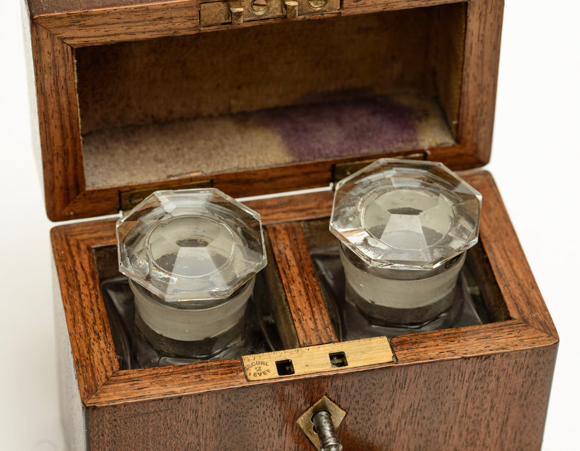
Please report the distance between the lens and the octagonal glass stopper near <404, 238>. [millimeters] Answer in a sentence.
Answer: Along the camera's viewing axis, the octagonal glass stopper near <404, 238> is 442 mm out.
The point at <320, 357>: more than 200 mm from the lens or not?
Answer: Yes.
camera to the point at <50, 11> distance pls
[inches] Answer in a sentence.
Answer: From where the picture was taken, the point at <50, 11> is about 17.0 in away.
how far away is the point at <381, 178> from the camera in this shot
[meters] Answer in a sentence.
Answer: In this image, the depth of the point at <381, 178> is roughly 0.462 m.
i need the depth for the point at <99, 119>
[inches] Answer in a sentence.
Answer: The z-distance from the camera to the point at <99, 119> is 19.4 in.
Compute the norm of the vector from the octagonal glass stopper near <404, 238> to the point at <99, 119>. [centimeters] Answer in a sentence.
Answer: As the crow flies, the octagonal glass stopper near <404, 238> to the point at <99, 119> is 11.0 cm.
